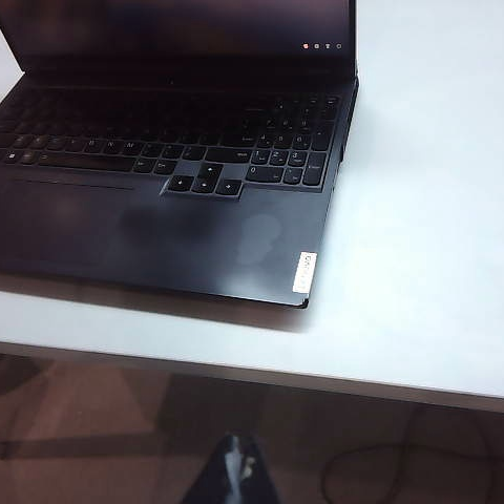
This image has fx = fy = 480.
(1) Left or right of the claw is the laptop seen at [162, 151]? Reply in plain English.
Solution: Aligning the TCP with the laptop seen at [162, 151] requires a shift to the left.
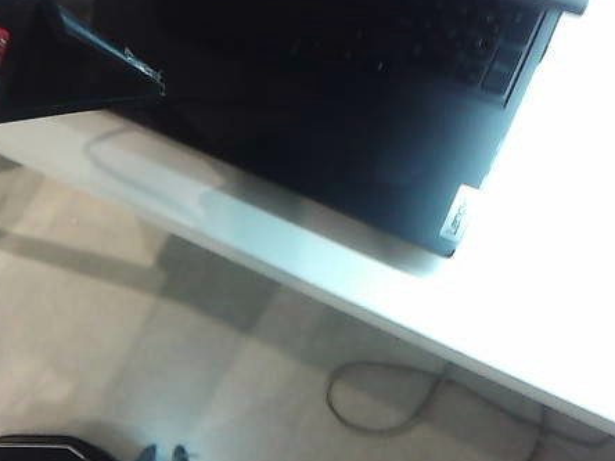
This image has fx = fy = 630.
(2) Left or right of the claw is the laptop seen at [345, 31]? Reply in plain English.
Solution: Aligning the TCP with the laptop seen at [345, 31] requires a shift to the right.
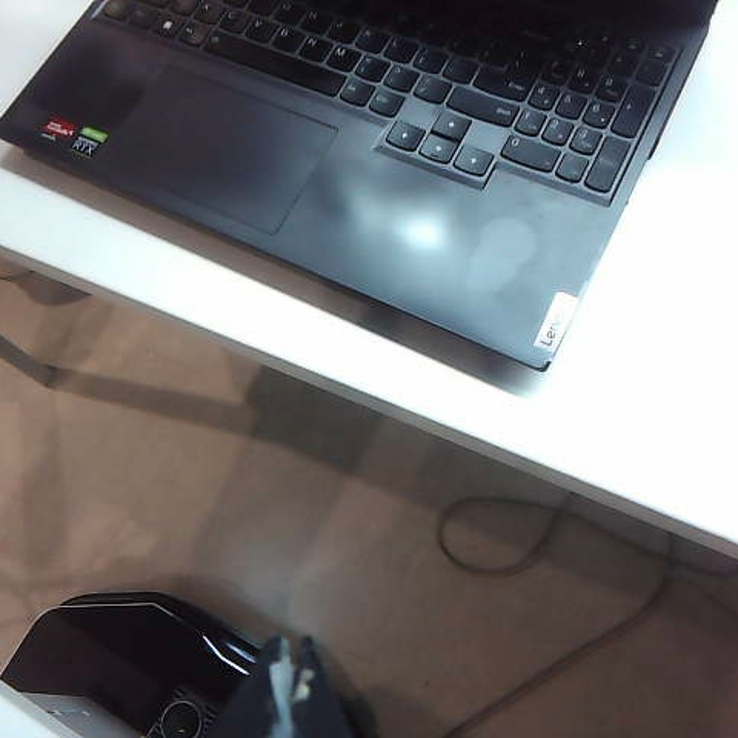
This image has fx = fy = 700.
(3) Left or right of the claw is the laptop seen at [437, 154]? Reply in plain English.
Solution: Aligning the TCP with the laptop seen at [437, 154] requires a shift to the right.
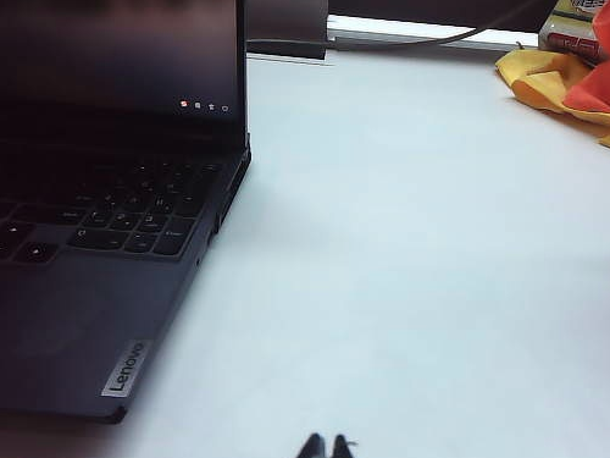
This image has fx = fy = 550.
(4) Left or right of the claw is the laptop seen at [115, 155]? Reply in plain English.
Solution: Aligning the TCP with the laptop seen at [115, 155] requires a shift to the left.
